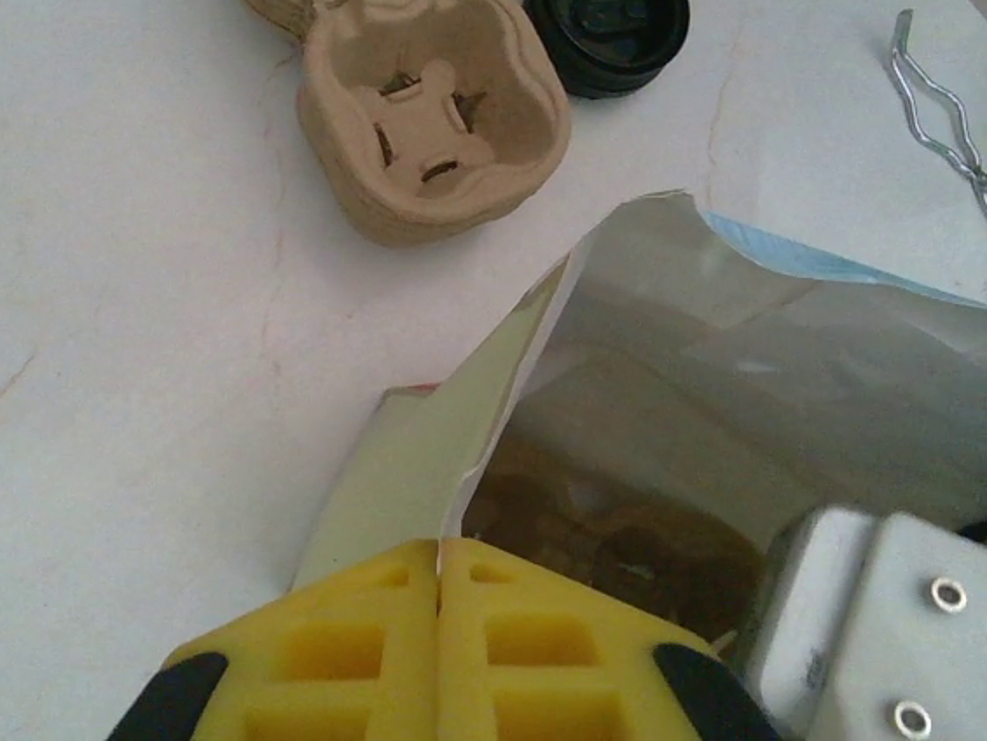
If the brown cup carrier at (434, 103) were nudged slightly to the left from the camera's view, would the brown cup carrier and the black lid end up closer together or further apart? Further apart.
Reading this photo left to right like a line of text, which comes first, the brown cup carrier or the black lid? The brown cup carrier.
